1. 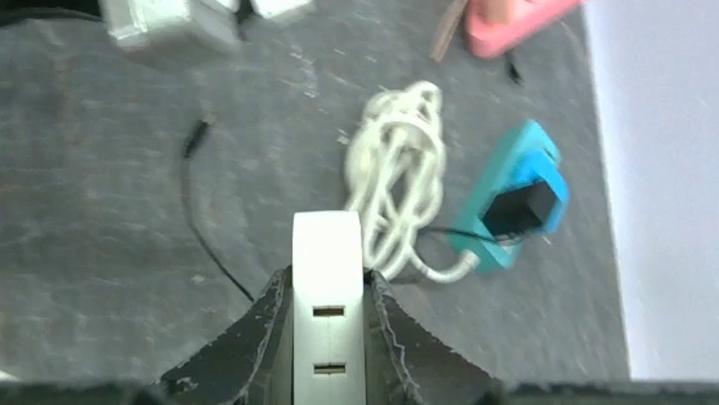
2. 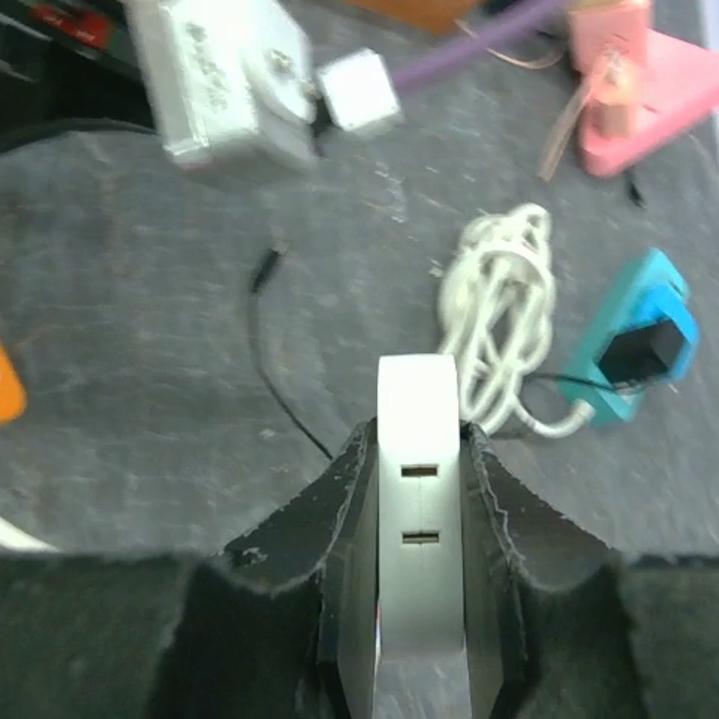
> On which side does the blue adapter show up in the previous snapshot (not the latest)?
Right.
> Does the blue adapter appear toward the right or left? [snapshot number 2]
Right.
